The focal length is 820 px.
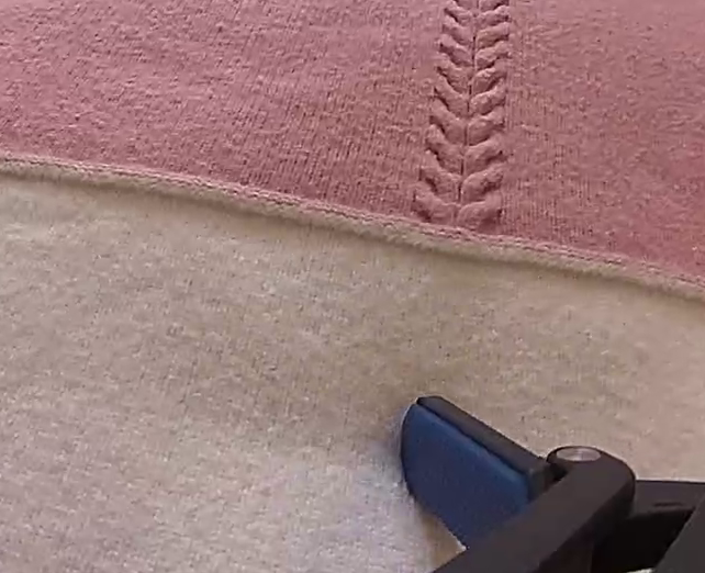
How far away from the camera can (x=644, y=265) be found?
0.588 ft

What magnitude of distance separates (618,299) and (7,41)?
180 mm

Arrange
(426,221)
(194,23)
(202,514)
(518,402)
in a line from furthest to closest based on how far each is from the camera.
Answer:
1. (194,23)
2. (426,221)
3. (518,402)
4. (202,514)

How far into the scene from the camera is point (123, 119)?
19.4cm

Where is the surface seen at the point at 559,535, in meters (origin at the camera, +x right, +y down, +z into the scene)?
(0.022, 0.025, 0.079)

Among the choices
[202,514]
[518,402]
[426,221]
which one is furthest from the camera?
[426,221]

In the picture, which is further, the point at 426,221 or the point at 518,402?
the point at 426,221

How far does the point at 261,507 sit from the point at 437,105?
11.9 centimetres

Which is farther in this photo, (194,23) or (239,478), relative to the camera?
(194,23)

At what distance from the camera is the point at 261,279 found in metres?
0.167

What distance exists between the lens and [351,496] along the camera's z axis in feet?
0.452

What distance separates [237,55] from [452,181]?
7.1 cm

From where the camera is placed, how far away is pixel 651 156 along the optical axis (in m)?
0.205

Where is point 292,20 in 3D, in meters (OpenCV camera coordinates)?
(-0.016, -0.077, 0.230)

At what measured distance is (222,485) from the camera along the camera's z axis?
0.136 m

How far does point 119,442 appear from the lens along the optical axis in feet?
0.454

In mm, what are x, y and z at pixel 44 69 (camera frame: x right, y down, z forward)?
(-83, -59, 207)

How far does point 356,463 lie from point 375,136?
0.089 metres

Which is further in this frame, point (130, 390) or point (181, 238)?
point (181, 238)

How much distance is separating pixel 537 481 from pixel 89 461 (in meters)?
0.077

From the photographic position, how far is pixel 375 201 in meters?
0.185

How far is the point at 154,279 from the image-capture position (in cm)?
16.3

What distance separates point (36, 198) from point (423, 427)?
0.332 ft
